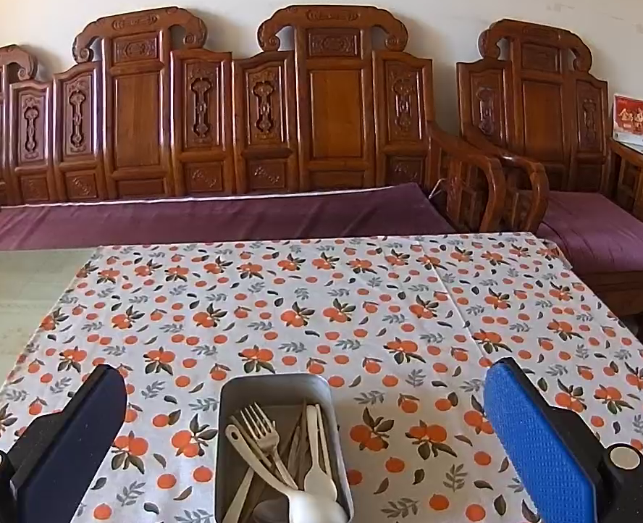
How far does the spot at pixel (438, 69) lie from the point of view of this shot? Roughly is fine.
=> about 150 cm
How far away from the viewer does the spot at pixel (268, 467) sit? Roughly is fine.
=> about 44 cm
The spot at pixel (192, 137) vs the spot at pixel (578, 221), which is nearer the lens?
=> the spot at pixel (578, 221)
